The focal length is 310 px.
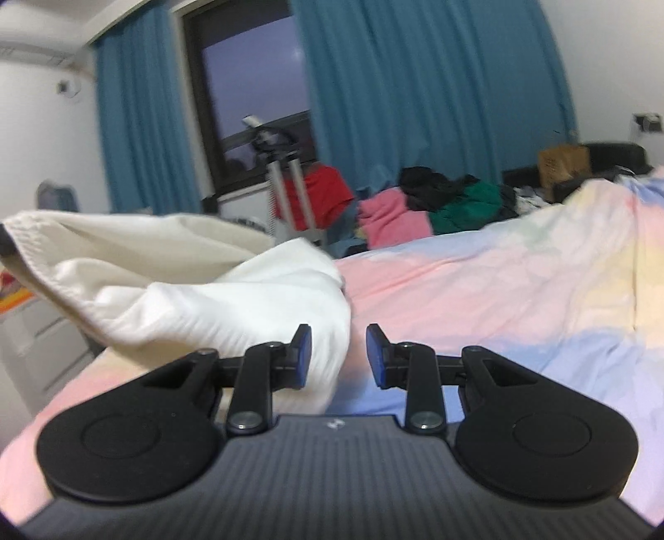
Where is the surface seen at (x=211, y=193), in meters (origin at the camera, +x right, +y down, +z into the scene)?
(-0.899, -0.495, 2.026)

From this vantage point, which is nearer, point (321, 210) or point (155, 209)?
point (321, 210)

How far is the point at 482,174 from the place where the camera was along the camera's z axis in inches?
61.58

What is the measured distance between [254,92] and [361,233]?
1292 millimetres

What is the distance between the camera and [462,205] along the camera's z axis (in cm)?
115.6

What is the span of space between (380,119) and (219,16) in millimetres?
1588

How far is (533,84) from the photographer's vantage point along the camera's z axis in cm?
132.6

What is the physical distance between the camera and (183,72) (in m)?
1.774

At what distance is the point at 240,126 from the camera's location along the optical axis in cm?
193.9

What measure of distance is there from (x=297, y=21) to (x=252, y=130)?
0.952 metres

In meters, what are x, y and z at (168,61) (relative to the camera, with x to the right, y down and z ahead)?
(-1.236, -1.472, 1.639)

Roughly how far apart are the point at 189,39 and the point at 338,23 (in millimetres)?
1242

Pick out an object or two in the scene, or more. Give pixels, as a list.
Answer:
- bedspread (519, 283)

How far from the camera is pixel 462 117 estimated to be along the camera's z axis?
1474mm

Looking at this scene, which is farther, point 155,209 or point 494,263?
point 155,209

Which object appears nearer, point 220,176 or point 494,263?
point 494,263

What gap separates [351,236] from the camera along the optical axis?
157.9 cm

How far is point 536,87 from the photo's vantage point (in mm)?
1327
